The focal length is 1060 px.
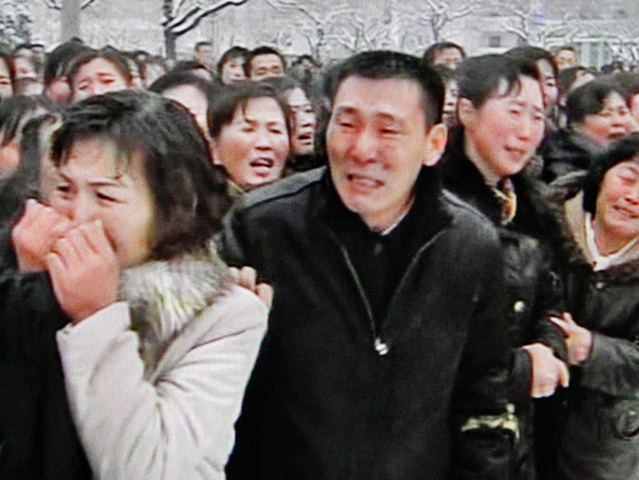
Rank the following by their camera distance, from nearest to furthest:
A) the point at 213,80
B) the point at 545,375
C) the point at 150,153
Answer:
the point at 150,153 < the point at 545,375 < the point at 213,80

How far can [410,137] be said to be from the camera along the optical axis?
1.62 meters

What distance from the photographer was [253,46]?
4.09 metres

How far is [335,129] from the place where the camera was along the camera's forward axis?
165 cm

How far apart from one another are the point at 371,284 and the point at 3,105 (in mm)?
1542

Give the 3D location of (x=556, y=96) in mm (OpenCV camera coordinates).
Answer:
(855, -518, 3809)

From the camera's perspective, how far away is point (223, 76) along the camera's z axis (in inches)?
187

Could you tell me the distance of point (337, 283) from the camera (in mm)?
1614

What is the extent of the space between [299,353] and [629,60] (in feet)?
9.16

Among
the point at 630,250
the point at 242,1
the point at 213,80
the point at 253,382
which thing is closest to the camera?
the point at 253,382

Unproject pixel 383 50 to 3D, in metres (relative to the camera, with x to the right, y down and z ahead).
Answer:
(0.10, -0.31, 1.74)

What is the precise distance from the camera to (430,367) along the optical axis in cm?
163

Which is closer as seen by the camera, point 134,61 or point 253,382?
point 253,382

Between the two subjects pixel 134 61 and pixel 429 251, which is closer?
pixel 429 251

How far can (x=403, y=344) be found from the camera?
63.4 inches

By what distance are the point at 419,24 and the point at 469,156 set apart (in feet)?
1.72

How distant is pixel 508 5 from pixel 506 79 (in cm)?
57

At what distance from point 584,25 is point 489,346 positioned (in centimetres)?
159

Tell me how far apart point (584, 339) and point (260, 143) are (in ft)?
2.85

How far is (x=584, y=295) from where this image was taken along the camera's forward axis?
233 centimetres

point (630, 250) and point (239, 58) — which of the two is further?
point (239, 58)

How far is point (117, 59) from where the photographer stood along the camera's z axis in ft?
10.9

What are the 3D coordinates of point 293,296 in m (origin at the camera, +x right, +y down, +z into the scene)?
(-0.04, 0.09, 1.63)
